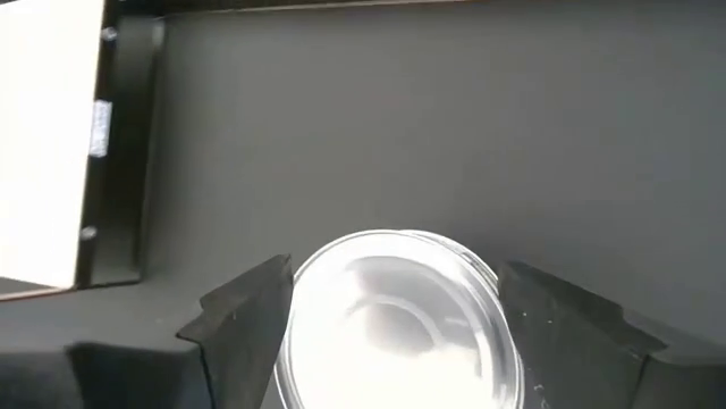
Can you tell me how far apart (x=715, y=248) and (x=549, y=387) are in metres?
0.126

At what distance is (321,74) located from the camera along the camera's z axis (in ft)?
0.733

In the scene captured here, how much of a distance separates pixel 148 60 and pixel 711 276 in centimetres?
34.7

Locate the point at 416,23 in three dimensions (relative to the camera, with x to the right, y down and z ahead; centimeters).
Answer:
(3.0, -10.2, 20.3)

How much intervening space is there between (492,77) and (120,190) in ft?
0.811

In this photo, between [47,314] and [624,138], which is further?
[47,314]

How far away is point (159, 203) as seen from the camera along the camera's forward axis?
0.265m

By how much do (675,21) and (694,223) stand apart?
8.8 cm

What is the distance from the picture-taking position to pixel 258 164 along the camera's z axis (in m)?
0.236

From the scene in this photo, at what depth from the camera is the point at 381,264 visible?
146 millimetres

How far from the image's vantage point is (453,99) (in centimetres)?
19.3

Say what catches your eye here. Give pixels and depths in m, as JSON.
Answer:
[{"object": "silvery-topped tin", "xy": [393, 312], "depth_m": 0.147}]

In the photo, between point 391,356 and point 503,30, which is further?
point 503,30

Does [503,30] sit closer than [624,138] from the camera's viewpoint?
No

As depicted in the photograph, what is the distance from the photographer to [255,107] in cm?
24.0

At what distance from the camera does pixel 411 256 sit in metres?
0.143

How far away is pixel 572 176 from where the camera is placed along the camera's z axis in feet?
0.560

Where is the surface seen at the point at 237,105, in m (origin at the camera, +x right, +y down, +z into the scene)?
(-0.083, -0.068, 0.245)
